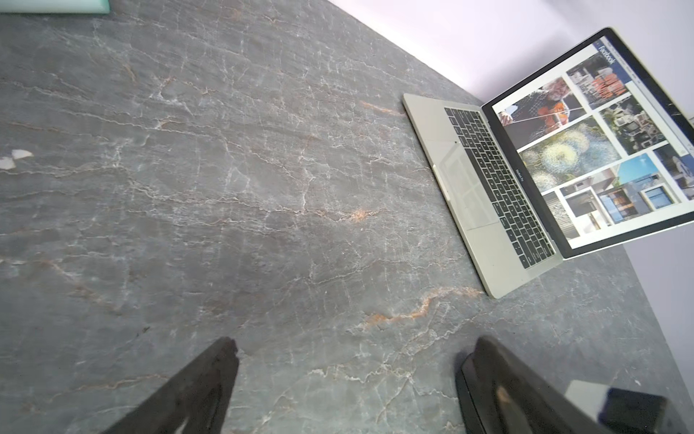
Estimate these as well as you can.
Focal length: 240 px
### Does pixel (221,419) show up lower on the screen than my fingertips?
yes

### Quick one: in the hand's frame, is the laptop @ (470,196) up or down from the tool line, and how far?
down by 5.4 centimeters

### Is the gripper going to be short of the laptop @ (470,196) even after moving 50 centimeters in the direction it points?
no

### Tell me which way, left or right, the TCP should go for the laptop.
right

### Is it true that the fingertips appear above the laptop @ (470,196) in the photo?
no

